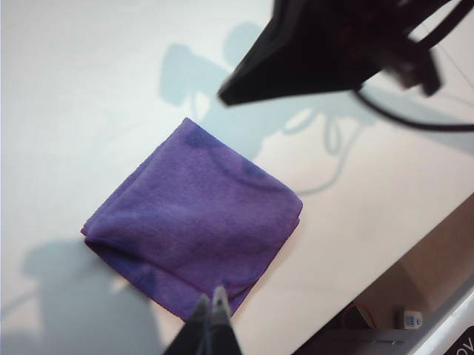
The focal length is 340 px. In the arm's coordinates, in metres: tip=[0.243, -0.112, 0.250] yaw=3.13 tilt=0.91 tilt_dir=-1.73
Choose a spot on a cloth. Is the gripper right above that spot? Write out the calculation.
Cloth: pixel (200, 221)
Spot straight below the gripper: (184, 314)
Error right in the picture ~ 0.005 m
Error up in the picture ~ 0.075 m
Picture right, in the arm's axes = (cos(yaw), sin(yaw)) = (cos(3.13), sin(3.13)) = (-1.000, 0.012)
Picture up, in the arm's axes = (-sin(yaw), cos(yaw)) = (-0.012, -1.000)
Move = error right * picture right + error up * picture up = 0.005 * (-1.000, 0.012) + 0.075 * (-0.012, -1.000) = (-0.006, -0.075) m
Target = tip + move = (0.243, -0.112) + (-0.006, -0.075) = (0.237, -0.187) m
Distance to move = sqrt((-0.006)**2 + (-0.075)**2) = 0.075 m
Lined up (within 0.02 m)? 0.075 >= 0.02, so no
